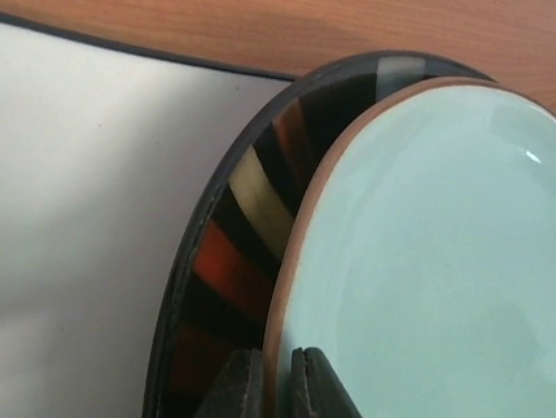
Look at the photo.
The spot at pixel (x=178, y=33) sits 0.152 meters from the camera.
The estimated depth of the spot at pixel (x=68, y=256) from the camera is 0.115 meters.
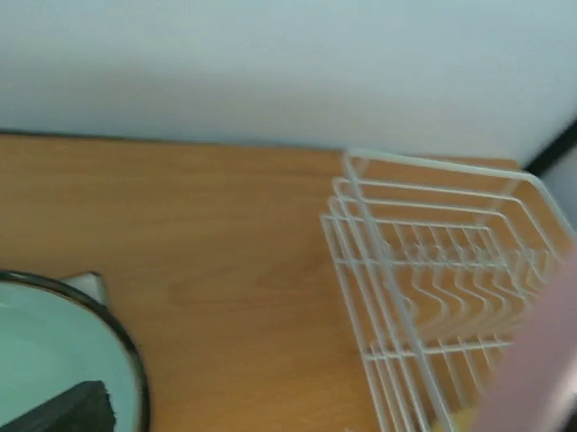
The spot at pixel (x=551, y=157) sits 0.845 meters from the camera.
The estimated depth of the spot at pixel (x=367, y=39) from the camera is 0.529 meters.
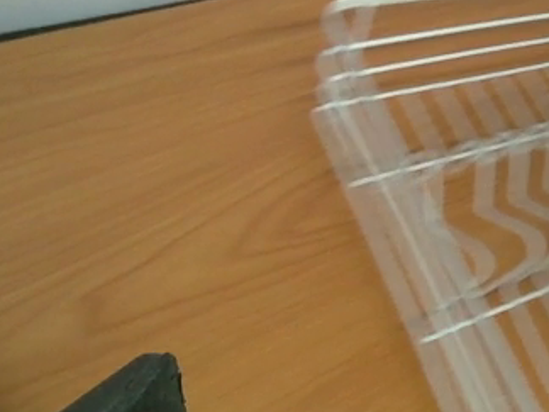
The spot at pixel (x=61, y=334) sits 0.384 meters from the camera.
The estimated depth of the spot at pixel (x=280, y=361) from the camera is 0.398 meters.
